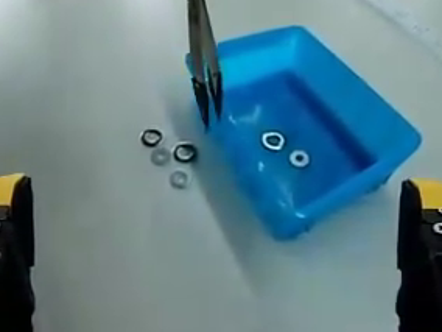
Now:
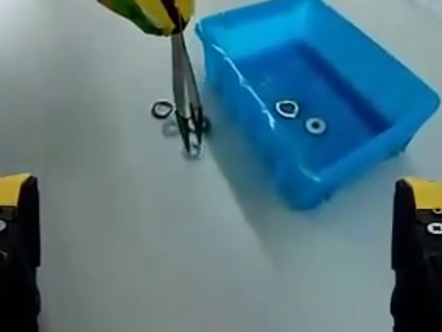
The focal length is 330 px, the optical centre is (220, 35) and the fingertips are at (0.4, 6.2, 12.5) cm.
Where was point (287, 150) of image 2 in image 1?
[271, 183]
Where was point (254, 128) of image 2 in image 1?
[240, 160]
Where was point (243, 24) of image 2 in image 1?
[234, 54]
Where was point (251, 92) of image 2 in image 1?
[238, 124]
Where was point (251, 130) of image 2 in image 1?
[237, 161]
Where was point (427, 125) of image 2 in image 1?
[408, 162]
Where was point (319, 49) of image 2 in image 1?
[307, 80]
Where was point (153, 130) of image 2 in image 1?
[142, 156]
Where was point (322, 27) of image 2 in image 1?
[311, 59]
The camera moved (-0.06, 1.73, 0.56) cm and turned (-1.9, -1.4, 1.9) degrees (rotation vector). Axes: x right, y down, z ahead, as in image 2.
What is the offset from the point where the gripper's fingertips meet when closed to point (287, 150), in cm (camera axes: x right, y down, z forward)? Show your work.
In image 1: (271, 183)
Lens distortion: too large to triangulate
Estimated depth ≈ 17.2 cm
Right of the camera ≈ 3.7 cm
Down from the camera ≈ 6.4 cm
From the fingertips = (right, down, depth) − fingertips = (3.7, 6.4, 17.2) − (0.4, 6.2, 12.5) = (3.3, 0.2, 4.7) cm
Between the fingers? no
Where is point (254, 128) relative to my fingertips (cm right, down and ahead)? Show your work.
In image 1: (240, 160)
Lens distortion: too large to triangulate
Estimated depth ≈ 21.3 cm
Right of the camera ≈ 2.3 cm
Down from the camera ≈ 6.2 cm
From the fingertips = (right, down, depth) − fingertips = (2.3, 6.2, 21.3) − (0.4, 6.2, 12.5) = (1.9, 0.0, 8.8) cm
Between the fingers? no
